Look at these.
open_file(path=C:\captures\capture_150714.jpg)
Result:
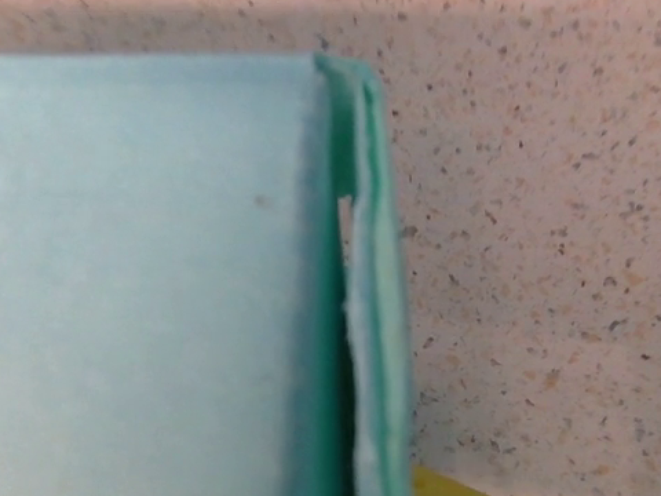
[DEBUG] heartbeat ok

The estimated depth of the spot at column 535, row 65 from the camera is 18 centimeters.
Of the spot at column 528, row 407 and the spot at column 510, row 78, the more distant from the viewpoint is the spot at column 510, row 78.
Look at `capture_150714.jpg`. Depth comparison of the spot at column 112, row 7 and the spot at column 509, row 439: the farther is the spot at column 112, row 7.
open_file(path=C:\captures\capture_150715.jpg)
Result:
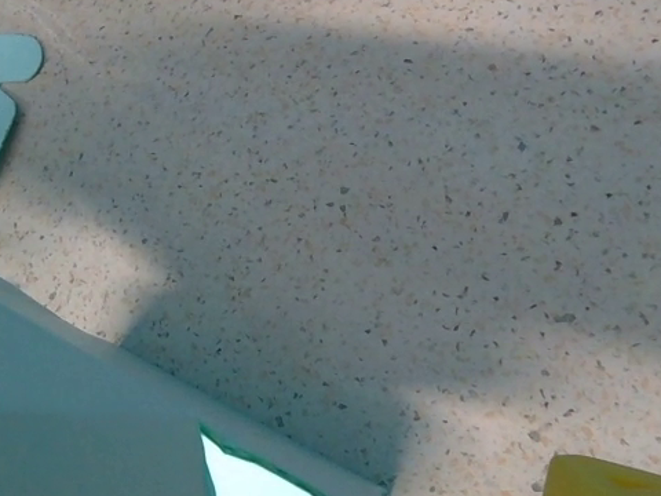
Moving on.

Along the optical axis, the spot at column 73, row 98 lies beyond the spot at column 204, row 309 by 9 centimeters.
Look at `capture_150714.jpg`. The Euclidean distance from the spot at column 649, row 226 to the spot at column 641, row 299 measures 2 centimeters.
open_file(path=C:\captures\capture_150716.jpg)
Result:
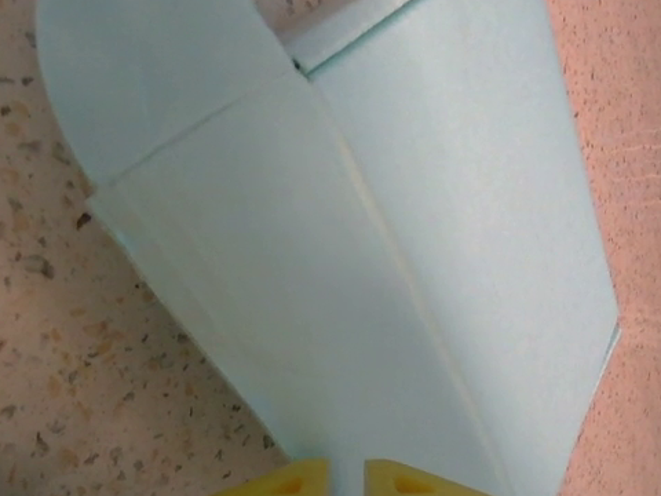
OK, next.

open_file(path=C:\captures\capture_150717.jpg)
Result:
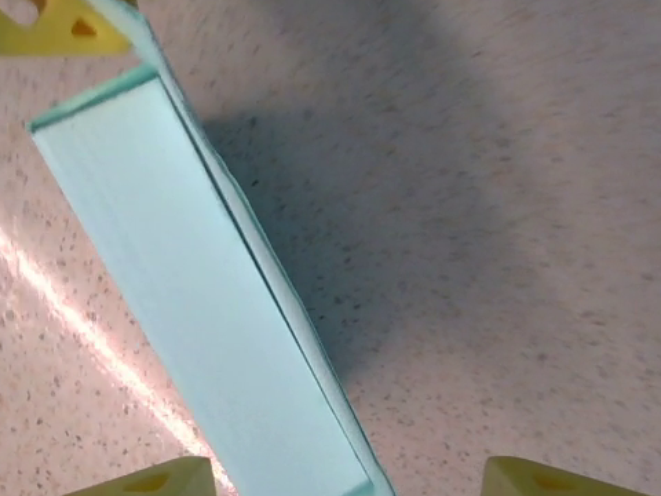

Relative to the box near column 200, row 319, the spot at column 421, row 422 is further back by 11 centimeters.
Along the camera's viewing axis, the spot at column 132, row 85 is 15 centimeters out.
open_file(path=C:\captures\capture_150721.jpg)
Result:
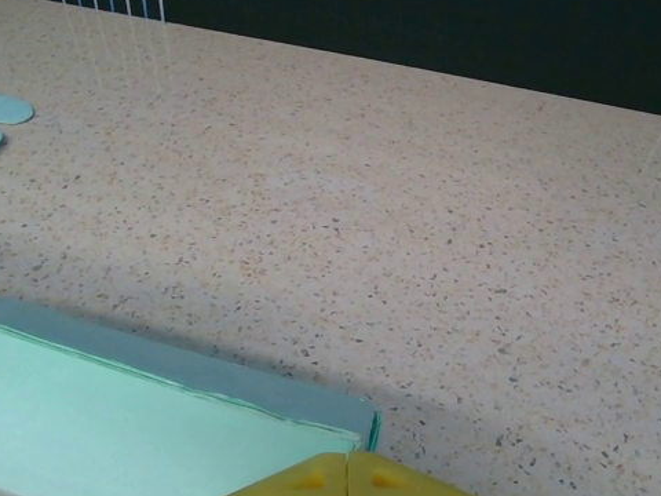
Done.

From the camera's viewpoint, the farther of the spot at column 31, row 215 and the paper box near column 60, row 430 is the spot at column 31, row 215.
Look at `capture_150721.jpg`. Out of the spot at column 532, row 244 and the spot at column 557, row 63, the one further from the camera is the spot at column 557, row 63.
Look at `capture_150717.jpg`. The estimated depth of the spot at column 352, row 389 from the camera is 28 centimeters.
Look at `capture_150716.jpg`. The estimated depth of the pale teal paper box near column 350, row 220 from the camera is 10 centimeters.
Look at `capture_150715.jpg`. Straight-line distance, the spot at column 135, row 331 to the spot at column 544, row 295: 19 centimeters.
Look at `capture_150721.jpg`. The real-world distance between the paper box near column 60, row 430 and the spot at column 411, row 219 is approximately 27 centimeters.
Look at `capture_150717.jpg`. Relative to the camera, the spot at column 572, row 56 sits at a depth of 27 centimeters.
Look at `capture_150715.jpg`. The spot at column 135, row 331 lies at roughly 26 centimeters from the camera.
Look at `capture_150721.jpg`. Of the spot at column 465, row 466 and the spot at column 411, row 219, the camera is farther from the spot at column 411, row 219.
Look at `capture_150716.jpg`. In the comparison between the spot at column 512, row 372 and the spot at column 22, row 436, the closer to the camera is the spot at column 22, row 436.
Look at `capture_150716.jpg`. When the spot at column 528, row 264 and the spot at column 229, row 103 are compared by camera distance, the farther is the spot at column 528, row 264.
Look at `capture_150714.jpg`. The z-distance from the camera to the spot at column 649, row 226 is 16 centimeters.
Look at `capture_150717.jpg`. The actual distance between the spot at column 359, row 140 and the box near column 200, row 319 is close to 14 centimeters.
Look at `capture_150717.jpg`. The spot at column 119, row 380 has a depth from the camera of 27 centimeters.
